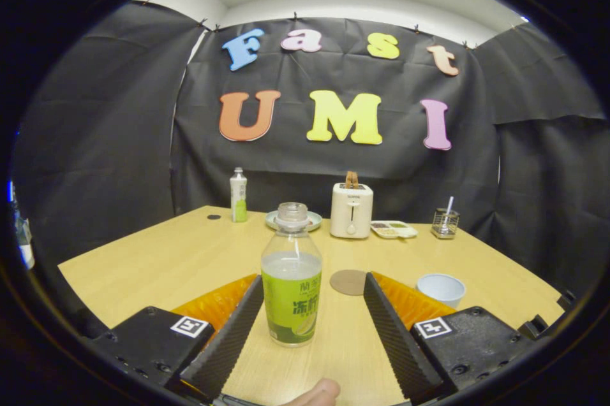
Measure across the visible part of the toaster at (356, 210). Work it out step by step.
True size ≈ 11.7 cm
Edges: (331, 209), (371, 212)
Apparent size = sqrt((371 - 331)^2 + (212 - 209)^2) = 40 px
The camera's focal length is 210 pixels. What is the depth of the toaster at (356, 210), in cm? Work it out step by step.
Distance from the camera = focal length * true size / apparent size = 210 * 11.7 / 40 = 61.4 cm
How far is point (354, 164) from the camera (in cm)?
85.8
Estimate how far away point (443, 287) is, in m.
0.199
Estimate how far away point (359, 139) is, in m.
0.849
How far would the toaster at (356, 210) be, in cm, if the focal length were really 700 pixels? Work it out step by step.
Distance from the camera = focal length * true size / apparent size = 700 * 11.7 / 40 = 204.7 cm
